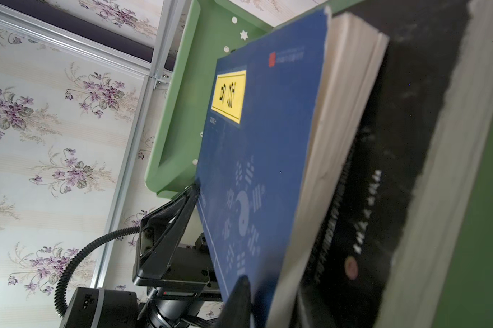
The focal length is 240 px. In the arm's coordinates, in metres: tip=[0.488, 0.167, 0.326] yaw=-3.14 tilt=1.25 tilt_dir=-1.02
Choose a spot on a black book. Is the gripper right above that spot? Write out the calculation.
Black book: pixel (377, 267)
Spot straight below the gripper: (268, 287)
Error right in the image ≈ 0.043 m
Error up in the image ≈ 0.005 m
Image right, in the arm's axes = (cos(yaw), sin(yaw)) = (cos(-3.14), sin(-3.14)) = (-1.000, -0.002)
Image up, in the arm's axes = (-sin(yaw), cos(yaw)) = (0.002, -1.000)
Move = error right × image right + error up × image up = 0.043 × (-1.000, -0.002) + 0.005 × (0.002, -1.000) = (-0.043, -0.005) m
Goal = tip + move = (0.488, 0.167) + (-0.043, -0.005) = (0.445, 0.162) m
Length of the move = √((-0.043)² + (-0.005)²) = 0.043 m
Lined up (within 0.02 m)? 0.043 ≥ 0.02, so no
